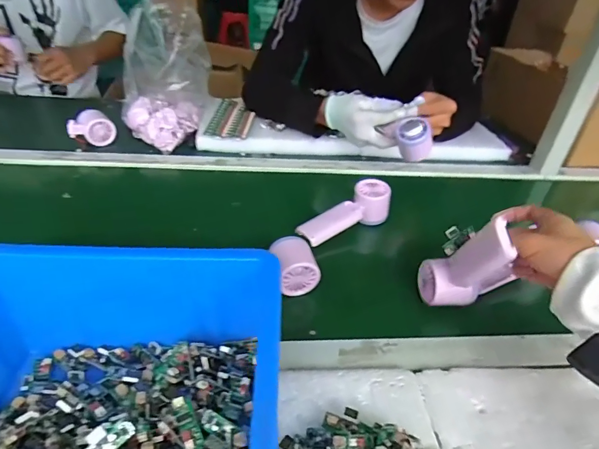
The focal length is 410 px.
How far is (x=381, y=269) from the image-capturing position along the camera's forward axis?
84.7 centimetres

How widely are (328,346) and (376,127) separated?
0.42 meters

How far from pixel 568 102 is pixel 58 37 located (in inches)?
46.25

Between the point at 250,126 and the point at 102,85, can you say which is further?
the point at 102,85

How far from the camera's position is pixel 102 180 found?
30.99 inches

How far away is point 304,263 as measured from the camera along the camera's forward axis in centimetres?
48.9

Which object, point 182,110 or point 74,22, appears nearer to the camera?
point 182,110

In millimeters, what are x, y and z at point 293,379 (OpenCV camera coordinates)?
(-6, 148, 388)

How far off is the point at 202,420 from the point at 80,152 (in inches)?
23.75

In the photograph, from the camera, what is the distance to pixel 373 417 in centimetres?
37.1

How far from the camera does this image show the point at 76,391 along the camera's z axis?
1.133 ft

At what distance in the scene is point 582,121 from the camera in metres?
0.77

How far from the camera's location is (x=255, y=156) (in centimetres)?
80.4

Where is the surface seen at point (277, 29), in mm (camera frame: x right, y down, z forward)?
(-47, -414, 861)

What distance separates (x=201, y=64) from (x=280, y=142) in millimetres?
267

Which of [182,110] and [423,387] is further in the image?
[182,110]

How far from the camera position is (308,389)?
1.252ft

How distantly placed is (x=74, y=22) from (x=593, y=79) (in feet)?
3.87

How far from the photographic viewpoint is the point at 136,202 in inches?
32.50

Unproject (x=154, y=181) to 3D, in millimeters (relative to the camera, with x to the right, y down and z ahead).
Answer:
(-298, -88, 833)

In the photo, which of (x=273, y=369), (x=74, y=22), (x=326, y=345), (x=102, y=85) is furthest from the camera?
(x=102, y=85)

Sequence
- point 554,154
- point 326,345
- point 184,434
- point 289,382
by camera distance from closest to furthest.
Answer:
point 184,434
point 289,382
point 326,345
point 554,154

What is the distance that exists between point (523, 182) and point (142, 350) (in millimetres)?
804
